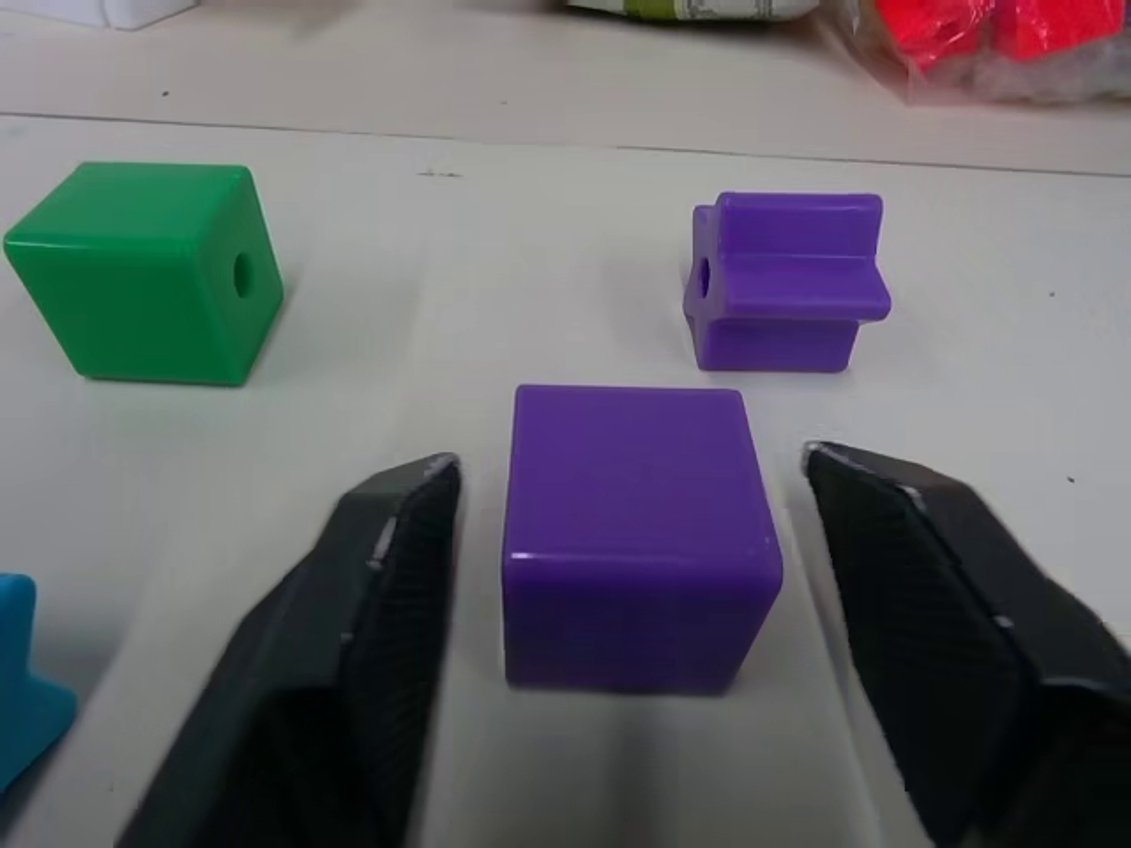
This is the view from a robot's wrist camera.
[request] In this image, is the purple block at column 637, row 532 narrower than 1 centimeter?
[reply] No.
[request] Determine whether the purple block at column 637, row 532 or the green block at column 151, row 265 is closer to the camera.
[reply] purple block
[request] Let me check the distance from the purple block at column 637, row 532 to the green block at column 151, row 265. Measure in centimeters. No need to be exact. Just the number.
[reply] 9
